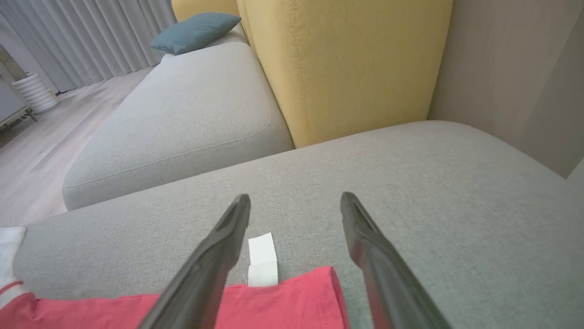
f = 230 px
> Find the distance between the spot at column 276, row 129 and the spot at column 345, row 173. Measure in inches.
11.4 inches
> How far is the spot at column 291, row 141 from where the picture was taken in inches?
22.2 inches
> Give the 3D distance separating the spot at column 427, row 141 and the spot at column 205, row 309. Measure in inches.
14.4 inches
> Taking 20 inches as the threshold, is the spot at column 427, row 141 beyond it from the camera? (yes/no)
no
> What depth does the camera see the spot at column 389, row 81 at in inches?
16.3 inches
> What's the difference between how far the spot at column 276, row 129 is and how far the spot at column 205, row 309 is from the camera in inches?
18.7 inches
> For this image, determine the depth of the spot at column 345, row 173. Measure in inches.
11.7 inches
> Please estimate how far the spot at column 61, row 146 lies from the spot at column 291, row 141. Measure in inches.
75.8 inches
